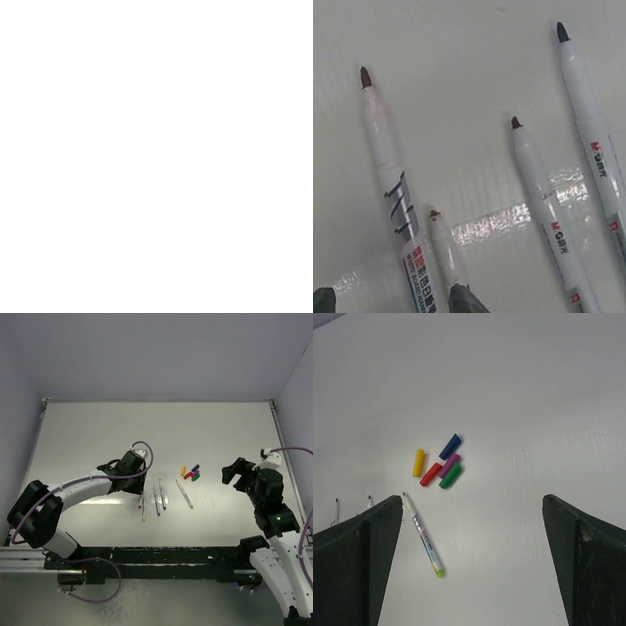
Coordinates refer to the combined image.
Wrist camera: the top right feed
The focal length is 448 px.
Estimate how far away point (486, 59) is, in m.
0.16
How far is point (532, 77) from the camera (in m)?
0.17
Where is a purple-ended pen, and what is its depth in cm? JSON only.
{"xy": [562, 248], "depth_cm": 18.1}
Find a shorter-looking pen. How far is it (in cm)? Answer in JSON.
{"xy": [445, 248], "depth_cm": 17.8}
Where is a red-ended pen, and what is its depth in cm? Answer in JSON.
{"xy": [406, 228], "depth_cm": 17.3}
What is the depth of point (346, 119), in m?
0.16
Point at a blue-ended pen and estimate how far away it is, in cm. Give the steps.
Location: (606, 172)
Opposite edges: (593, 176), (619, 168)
Size in the image = sqrt((619 - 593)^2 + (176 - 168)^2) = 27 px
Actual size: about 1.0 cm
Depth = focal length * actual size / size in the image = 448 * 1.0 / 27 = 16.6 cm
